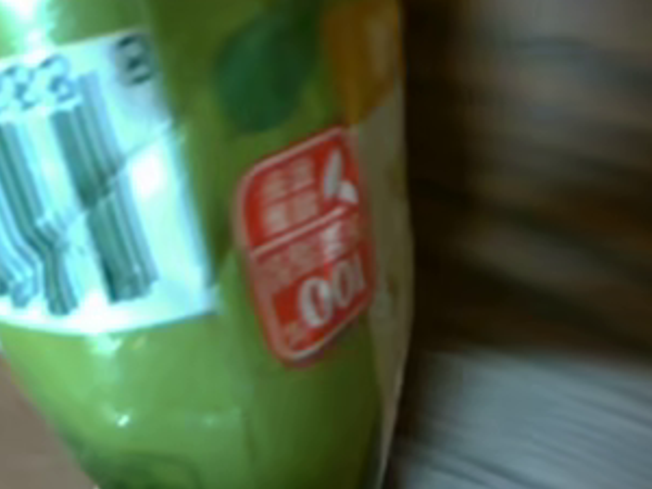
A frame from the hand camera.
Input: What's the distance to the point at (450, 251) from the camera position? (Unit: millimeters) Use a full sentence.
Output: The point at (450, 251) sits 102 mm from the camera.
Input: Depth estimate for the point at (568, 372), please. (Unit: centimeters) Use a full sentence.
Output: The estimated depth of the point at (568, 372) from the camera is 10.4 cm.
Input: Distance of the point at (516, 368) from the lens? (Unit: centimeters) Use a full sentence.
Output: The point at (516, 368) is at a depth of 10.6 cm.
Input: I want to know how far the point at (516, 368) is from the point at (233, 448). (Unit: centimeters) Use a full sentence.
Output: The estimated distance from the point at (233, 448) to the point at (516, 368) is 5.7 cm.
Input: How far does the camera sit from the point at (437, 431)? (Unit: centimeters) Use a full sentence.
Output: The depth of the point at (437, 431) is 11.5 cm.
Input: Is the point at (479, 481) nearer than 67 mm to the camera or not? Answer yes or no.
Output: no
